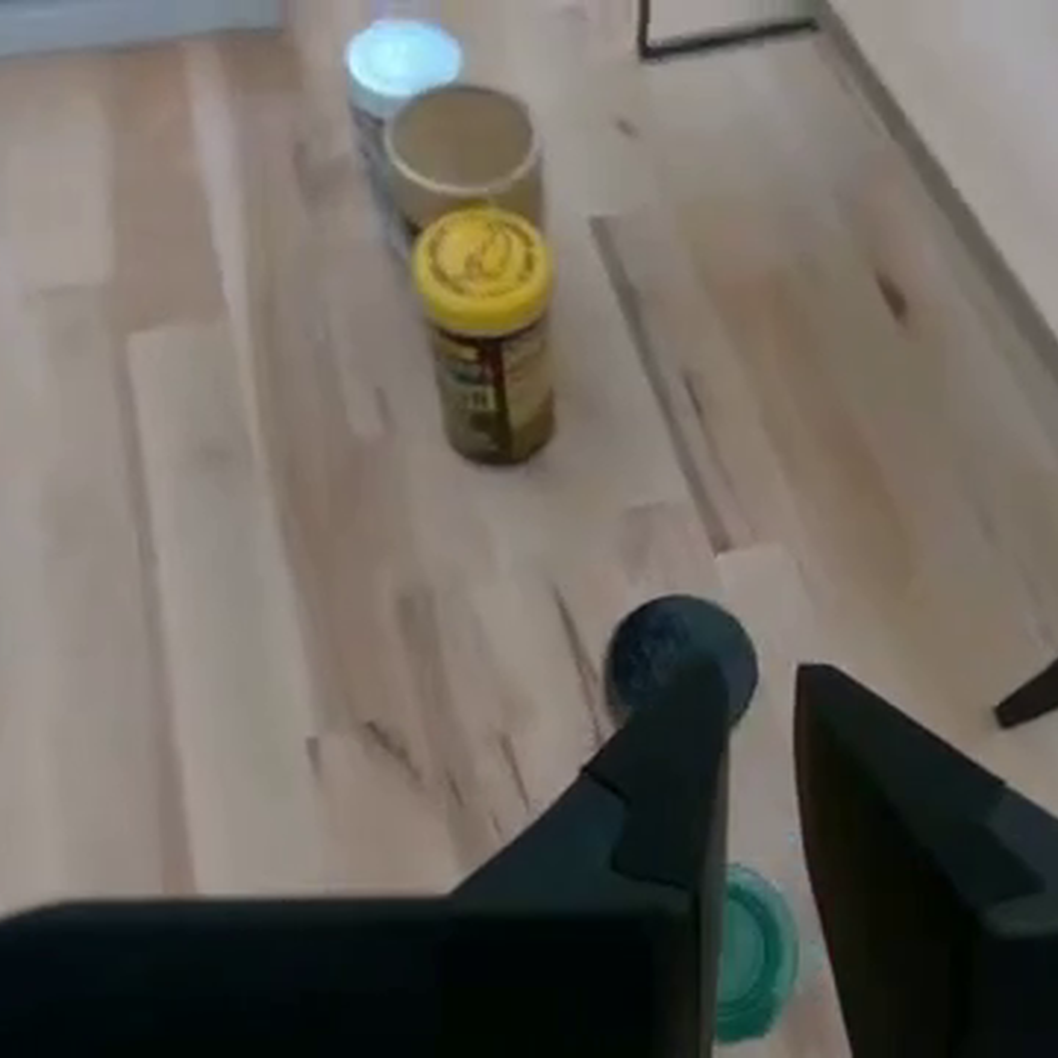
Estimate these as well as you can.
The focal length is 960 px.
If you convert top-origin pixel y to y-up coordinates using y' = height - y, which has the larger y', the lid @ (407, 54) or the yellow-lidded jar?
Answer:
the lid
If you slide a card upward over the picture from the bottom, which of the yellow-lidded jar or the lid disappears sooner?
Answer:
the yellow-lidded jar
